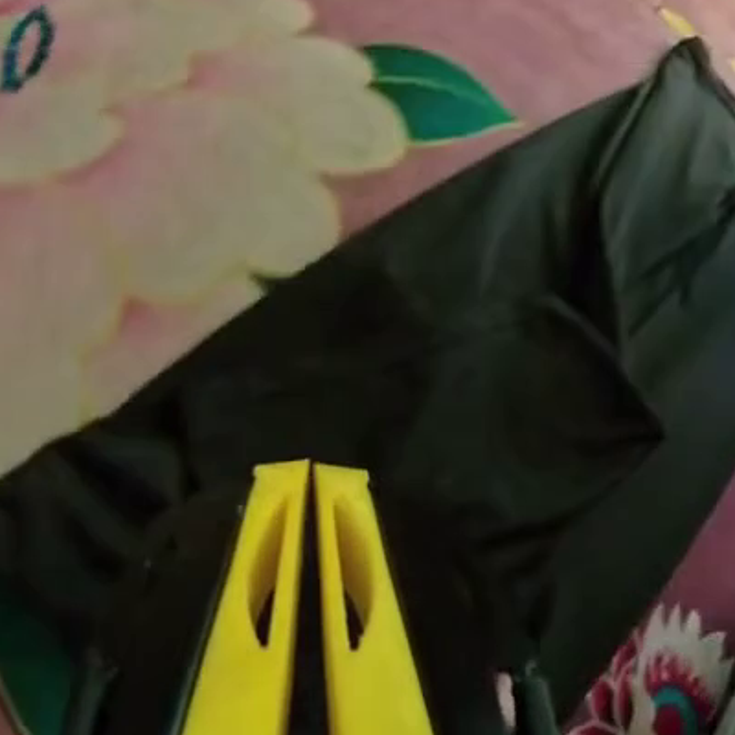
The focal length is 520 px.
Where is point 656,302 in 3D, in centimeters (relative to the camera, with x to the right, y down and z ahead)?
(18.9, -4.9, 31.5)

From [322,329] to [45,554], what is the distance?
0.163 meters

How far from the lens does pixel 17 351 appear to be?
8.81 inches

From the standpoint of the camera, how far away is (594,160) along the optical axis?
0.345m

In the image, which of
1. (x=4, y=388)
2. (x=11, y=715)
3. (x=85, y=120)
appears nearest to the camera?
(x=11, y=715)

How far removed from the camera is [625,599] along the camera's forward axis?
242 millimetres

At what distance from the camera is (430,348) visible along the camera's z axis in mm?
258

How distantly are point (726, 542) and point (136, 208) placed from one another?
0.417 meters

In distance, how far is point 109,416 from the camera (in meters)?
0.219

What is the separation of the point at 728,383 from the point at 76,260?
1.352ft

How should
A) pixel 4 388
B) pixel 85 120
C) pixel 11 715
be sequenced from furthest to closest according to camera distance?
1. pixel 85 120
2. pixel 4 388
3. pixel 11 715

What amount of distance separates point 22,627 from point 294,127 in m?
0.312

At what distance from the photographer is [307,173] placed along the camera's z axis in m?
0.292

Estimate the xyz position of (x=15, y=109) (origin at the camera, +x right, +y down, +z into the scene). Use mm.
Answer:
(-221, -183, 273)

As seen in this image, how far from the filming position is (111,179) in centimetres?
26.8

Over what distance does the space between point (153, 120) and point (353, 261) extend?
0.158 m

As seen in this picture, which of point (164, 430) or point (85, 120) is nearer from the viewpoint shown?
point (164, 430)

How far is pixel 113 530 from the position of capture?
188 mm

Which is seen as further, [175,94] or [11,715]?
[175,94]

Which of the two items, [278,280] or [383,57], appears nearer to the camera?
[278,280]

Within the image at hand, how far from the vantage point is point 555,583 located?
0.771 ft

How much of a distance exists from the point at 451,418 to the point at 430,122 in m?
0.203

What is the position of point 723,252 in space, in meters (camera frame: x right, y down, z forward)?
(0.275, -0.100, 0.351)
